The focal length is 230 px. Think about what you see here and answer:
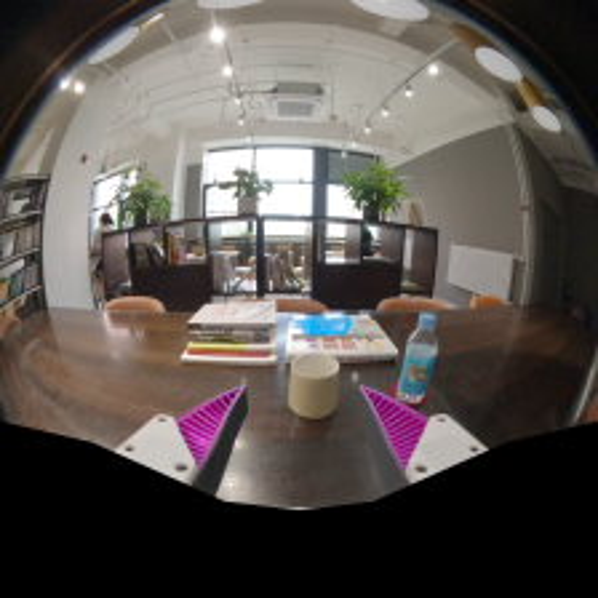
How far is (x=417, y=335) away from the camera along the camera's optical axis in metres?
0.35

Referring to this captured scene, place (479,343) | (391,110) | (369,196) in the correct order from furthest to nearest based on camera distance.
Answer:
(391,110)
(369,196)
(479,343)

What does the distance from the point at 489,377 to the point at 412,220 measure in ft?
5.59

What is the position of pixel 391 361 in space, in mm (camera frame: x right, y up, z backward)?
(228, -158, -538)

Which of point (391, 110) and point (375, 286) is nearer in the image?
point (375, 286)

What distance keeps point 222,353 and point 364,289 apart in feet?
4.56

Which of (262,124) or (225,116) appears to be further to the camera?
(262,124)

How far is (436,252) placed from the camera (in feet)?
5.58

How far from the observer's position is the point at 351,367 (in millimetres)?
525

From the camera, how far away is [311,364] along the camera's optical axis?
401mm

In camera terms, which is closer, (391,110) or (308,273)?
(308,273)

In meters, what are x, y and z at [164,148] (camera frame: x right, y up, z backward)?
(-3.524, 3.896, -4.289)

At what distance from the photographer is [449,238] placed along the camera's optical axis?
3.45 meters

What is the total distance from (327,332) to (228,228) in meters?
5.88

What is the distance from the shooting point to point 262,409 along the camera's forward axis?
1.255 feet

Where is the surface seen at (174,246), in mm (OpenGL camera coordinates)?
(-950, 390, -1564)

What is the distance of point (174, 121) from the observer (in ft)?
12.30

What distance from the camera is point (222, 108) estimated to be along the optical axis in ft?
11.81

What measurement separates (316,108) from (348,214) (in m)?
3.52

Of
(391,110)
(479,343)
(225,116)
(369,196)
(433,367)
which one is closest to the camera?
(433,367)

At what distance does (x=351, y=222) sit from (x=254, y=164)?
5026 millimetres

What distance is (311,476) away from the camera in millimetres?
243

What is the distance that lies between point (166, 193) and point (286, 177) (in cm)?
315.7
